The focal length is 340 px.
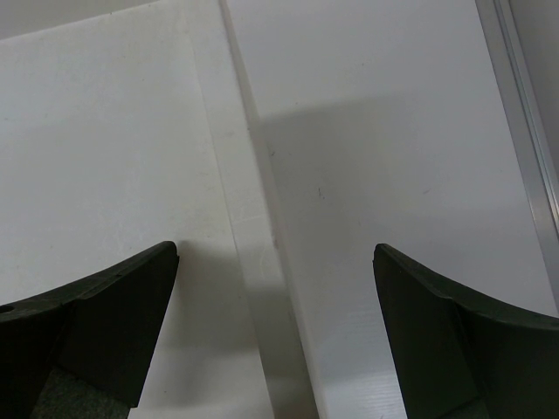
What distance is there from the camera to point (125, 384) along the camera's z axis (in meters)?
0.107

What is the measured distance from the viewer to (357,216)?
0.392m

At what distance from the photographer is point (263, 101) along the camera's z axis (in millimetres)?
414

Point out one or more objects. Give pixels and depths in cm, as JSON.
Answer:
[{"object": "aluminium rail", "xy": [524, 130], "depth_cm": 40.7}]

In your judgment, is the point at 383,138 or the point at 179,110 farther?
the point at 383,138

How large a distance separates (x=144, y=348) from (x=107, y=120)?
107mm

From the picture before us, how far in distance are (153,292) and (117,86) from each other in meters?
0.103

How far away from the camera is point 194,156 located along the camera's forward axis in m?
0.158

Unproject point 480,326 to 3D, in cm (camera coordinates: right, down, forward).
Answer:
(3.6, 2.2, 6.3)

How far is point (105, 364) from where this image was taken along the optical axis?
3.76 inches

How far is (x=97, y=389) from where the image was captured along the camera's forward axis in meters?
0.092

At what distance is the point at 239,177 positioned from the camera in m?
0.121

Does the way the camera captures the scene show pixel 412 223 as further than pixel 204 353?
Yes

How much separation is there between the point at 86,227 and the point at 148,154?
0.044 meters

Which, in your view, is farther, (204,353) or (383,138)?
(383,138)

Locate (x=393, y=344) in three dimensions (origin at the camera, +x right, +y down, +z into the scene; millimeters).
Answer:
(37, 48, 120)

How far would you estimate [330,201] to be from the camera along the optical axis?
1.297ft

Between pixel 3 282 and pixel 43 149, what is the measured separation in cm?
6.3
